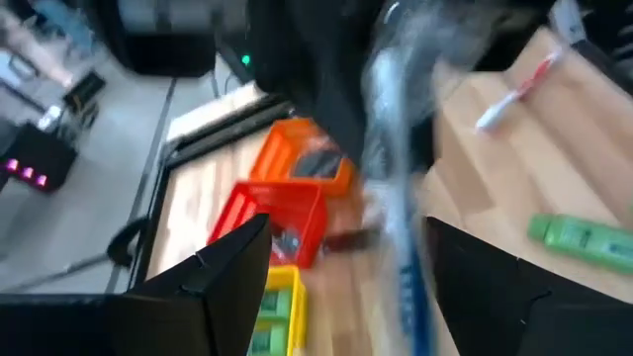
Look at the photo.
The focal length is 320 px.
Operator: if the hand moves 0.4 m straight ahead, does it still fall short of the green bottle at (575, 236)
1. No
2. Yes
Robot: 1
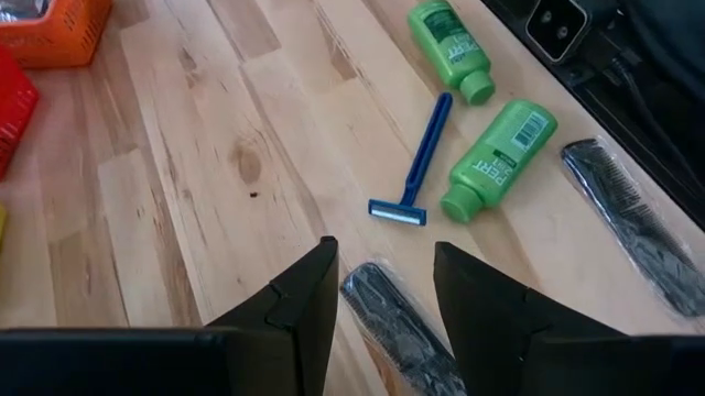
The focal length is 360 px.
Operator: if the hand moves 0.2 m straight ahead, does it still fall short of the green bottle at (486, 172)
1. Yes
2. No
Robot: 2
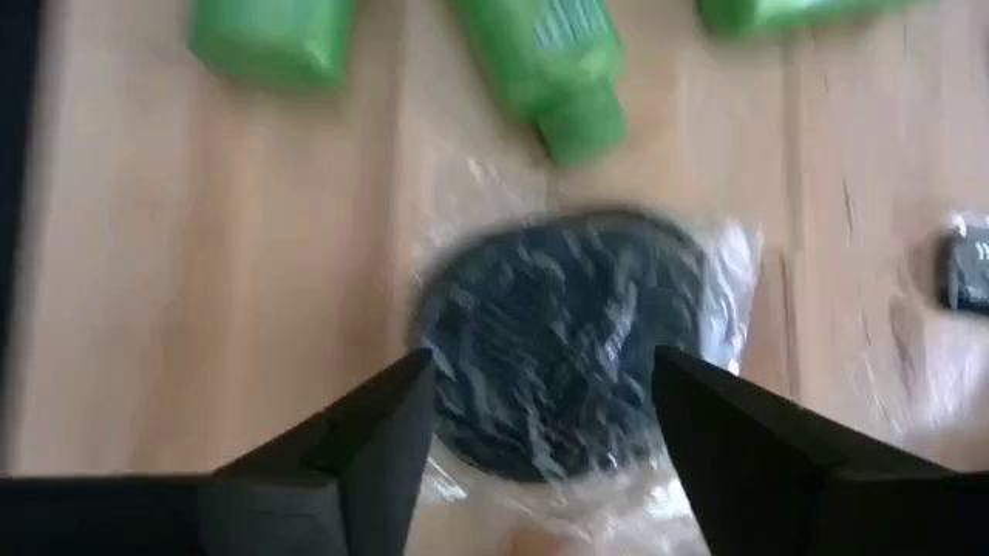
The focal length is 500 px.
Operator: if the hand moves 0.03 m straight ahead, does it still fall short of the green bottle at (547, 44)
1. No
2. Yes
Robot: 2
